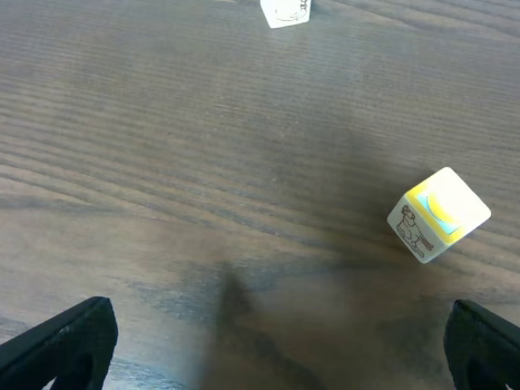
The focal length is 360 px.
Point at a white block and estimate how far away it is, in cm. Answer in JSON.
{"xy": [439, 212], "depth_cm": 16.2}
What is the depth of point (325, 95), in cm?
23.4
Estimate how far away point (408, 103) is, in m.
0.232
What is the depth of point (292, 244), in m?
0.188
